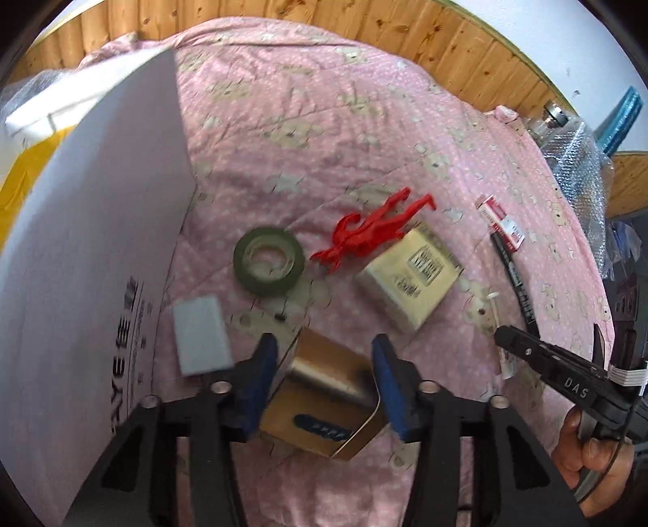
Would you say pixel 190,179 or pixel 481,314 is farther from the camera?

pixel 481,314

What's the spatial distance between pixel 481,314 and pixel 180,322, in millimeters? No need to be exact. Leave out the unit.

235

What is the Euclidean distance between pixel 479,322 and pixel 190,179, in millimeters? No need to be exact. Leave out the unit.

268

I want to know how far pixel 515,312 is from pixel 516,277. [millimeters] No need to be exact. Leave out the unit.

40

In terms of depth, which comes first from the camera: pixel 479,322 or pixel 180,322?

pixel 180,322

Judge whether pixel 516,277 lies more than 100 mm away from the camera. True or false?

true

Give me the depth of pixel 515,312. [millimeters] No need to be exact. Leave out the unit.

207

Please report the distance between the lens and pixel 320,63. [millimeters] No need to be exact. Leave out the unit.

305

